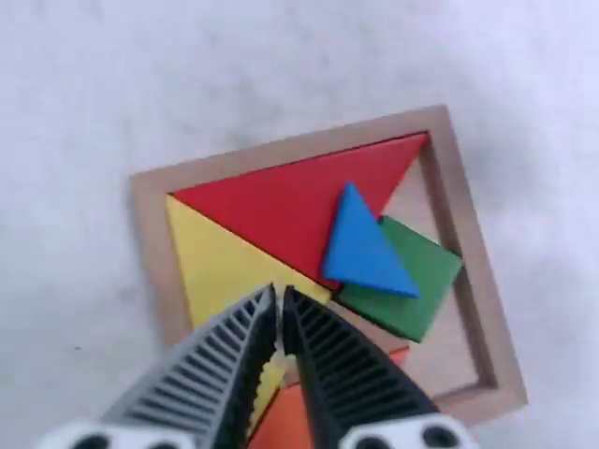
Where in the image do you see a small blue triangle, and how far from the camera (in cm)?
(360, 247), 14.0 cm

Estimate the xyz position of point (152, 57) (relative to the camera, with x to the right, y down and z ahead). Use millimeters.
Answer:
(-53, -61, 154)

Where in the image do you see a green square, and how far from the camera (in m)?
(429, 267), 0.147 m

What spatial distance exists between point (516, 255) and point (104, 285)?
0.151 meters

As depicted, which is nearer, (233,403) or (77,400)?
(233,403)

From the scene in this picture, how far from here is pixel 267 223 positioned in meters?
0.143

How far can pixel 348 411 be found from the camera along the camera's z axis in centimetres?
8.1

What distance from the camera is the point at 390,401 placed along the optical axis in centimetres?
8.4

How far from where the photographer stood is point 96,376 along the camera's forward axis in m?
0.140

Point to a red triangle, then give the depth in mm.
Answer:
(282, 200), 145 mm

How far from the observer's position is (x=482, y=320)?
0.150 meters

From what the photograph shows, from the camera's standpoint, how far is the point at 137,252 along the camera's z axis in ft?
0.478

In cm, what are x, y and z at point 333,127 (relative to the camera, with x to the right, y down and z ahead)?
(1.3, -3.7, 15.9)

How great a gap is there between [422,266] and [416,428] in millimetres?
79

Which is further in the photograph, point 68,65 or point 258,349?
point 68,65

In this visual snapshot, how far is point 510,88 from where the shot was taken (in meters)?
0.170

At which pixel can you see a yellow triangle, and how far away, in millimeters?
[211,267], 140 millimeters

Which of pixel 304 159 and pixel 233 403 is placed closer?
pixel 233 403

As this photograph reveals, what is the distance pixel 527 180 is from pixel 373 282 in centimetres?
8.0

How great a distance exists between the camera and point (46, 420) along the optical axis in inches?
5.41

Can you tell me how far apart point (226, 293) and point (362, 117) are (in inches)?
3.26
